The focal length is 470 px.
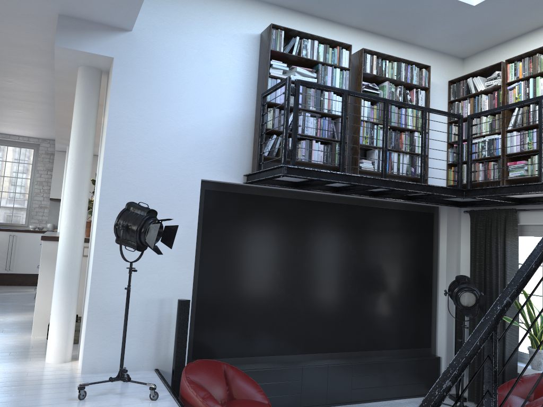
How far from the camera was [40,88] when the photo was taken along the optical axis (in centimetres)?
687

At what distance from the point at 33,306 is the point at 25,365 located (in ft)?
11.9

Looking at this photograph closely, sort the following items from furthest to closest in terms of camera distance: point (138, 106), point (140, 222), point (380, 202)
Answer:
point (380, 202) → point (138, 106) → point (140, 222)

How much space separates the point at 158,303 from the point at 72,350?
3.35ft

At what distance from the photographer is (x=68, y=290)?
466 cm

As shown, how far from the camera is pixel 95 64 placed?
4.86 metres

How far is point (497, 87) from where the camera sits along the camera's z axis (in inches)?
226

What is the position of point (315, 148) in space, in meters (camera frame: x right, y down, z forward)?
(0.49, -0.40, 5.19)

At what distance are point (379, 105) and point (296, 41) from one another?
1.25 m

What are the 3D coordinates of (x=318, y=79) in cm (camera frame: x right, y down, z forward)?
(53, -118, 525)

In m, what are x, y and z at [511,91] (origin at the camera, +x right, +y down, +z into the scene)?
(2.83, -1.09, 5.54)

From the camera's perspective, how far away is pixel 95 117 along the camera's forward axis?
16.2 ft

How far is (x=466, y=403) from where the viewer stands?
5772 mm

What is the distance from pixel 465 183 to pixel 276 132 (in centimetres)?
266

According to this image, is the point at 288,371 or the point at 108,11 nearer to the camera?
the point at 108,11

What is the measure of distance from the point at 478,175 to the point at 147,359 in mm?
4374

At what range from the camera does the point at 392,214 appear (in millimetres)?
6020

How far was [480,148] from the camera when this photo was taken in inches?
230

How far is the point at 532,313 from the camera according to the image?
5066mm

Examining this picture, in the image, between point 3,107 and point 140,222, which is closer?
point 140,222

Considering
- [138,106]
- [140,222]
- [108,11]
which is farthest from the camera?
[138,106]

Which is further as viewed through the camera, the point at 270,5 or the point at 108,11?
the point at 270,5

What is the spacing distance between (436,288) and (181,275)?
11.4 feet
